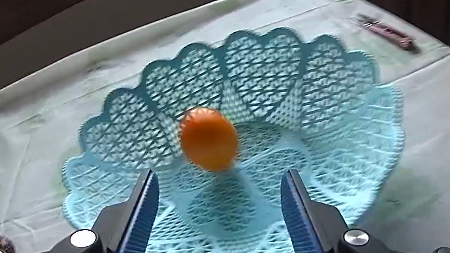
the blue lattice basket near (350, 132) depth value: 7.6 inches
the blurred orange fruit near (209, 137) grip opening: 1.6 inches
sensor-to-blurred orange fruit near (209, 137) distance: 8.3 inches
